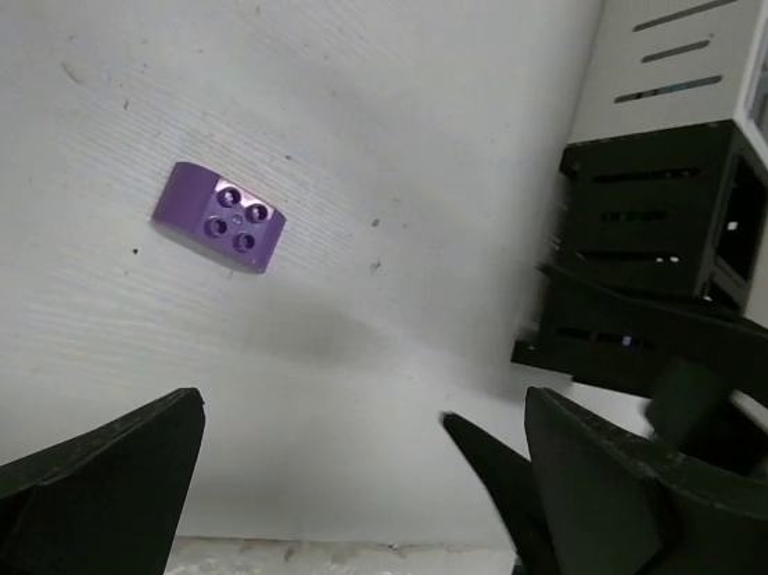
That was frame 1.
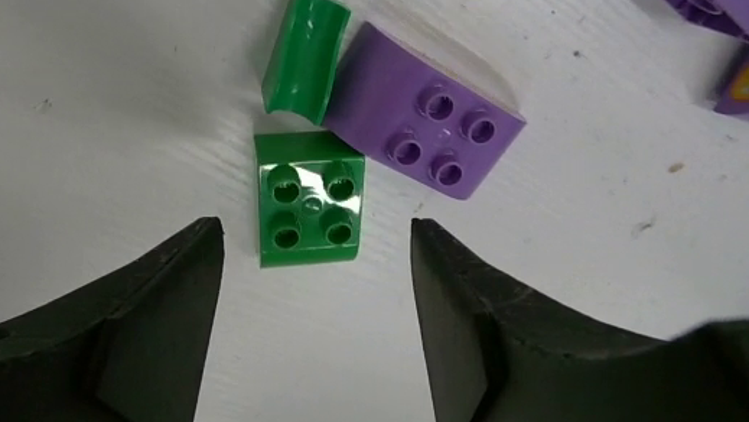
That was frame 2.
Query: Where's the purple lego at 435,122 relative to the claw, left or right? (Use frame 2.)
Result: right
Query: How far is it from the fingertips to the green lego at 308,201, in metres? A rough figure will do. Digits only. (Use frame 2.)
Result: 0.02
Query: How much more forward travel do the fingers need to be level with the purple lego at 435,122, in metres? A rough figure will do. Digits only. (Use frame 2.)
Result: 0.03
